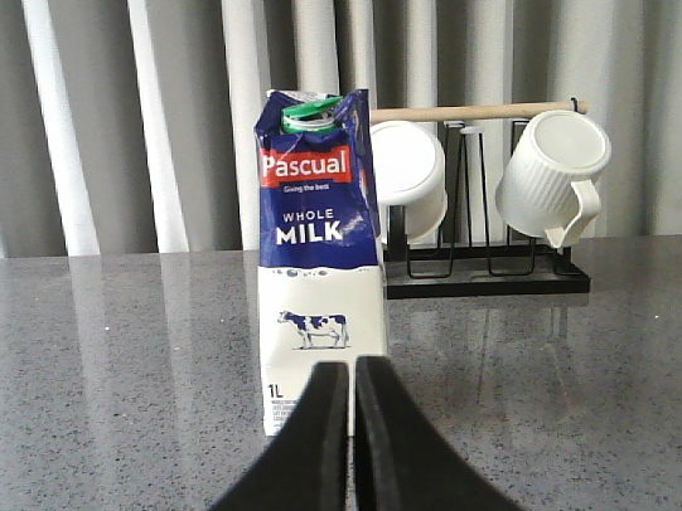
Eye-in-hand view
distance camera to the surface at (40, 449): 0.374 metres
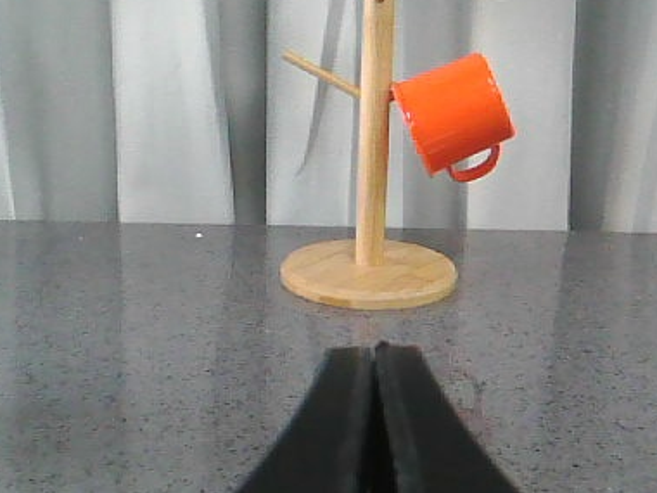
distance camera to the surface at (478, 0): 0.721 metres
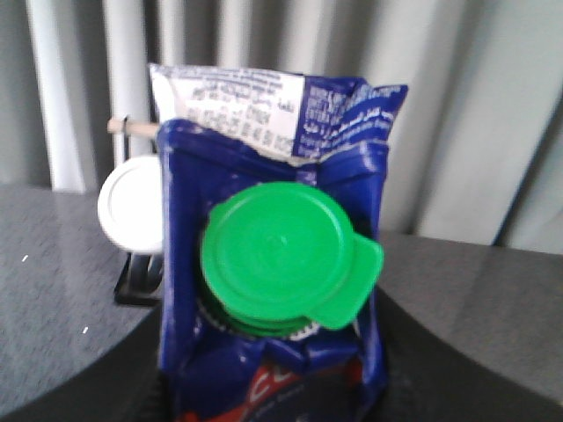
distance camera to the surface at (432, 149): 0.602 metres
